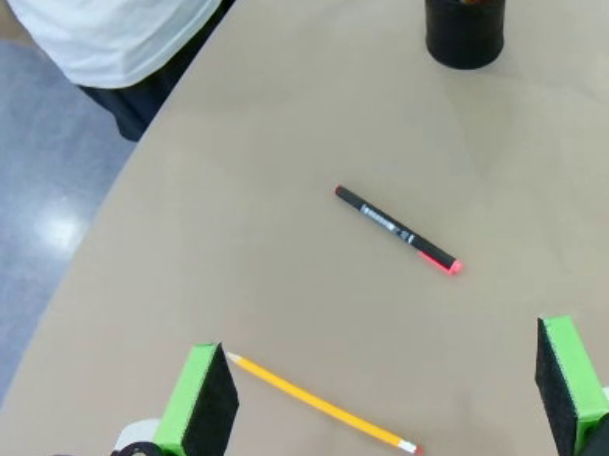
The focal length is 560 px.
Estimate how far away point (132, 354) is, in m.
0.477
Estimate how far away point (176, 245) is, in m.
0.519
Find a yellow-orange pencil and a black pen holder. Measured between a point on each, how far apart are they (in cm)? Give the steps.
Yellow-orange pencil: pixel (370, 428), depth: about 42.2 cm
Black pen holder: pixel (463, 38), depth: about 51.9 cm
Difference across the image: about 34.7 cm
Depth difference = 51.9 - 42.2 = 9.7 cm
Total distance = sqrt(difference across the image^2 + depth difference^2) = sqrt(34.7^2 + 9.7^2) = 36.0 cm
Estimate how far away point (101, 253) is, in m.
0.526
